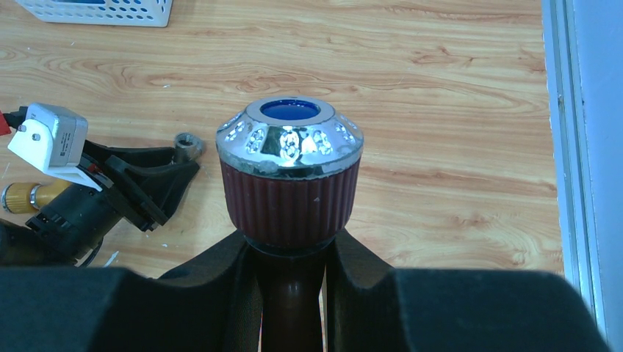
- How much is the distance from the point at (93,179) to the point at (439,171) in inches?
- Approx. 15 inches
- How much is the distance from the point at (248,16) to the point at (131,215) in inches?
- Approx. 13 inches
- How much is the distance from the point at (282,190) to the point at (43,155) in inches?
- Approx. 10 inches
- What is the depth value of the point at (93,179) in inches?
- Approx. 11 inches
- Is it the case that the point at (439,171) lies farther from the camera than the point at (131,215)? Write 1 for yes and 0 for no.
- 1
